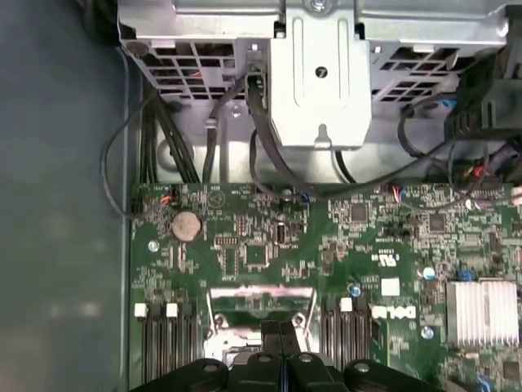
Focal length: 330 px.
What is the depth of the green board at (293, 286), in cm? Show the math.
Real size ≈ 22.5 cm
Edge pixels: (130, 284), (445, 288)
Size in pixels = √((445 - 130)² + (288 - 284)²) = 315 px
Depth = focal length × real size / size in pixels = 330 × 22.5 / 315 = 23.6 cm
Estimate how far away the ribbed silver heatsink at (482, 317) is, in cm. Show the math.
Real size ≈ 4.4 cm
Edge pixels: (481, 282), (483, 345)
Size in pixels = √((483 - 481)² + (345 - 282)²) = 63 px
Depth = focal length × real size / size in pixels = 330 × 4.4 / 63 = 23.0 cm
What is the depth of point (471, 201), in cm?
23.7
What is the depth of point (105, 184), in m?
0.189
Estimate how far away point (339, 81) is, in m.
0.154
